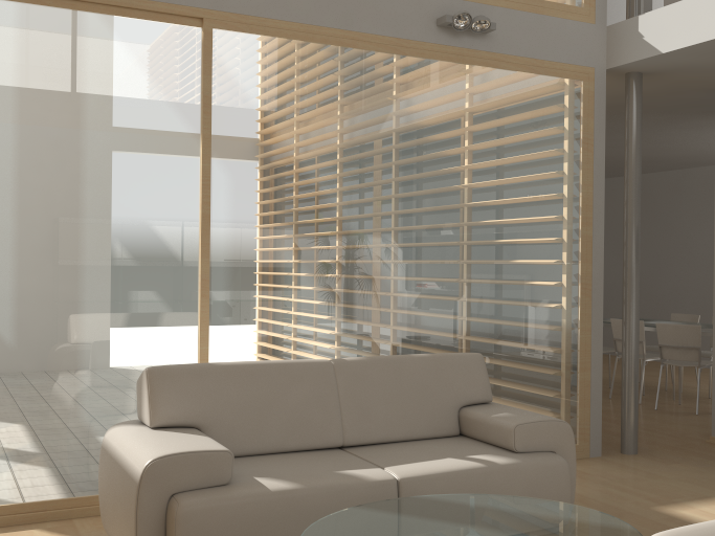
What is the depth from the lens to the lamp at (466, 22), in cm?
580.1
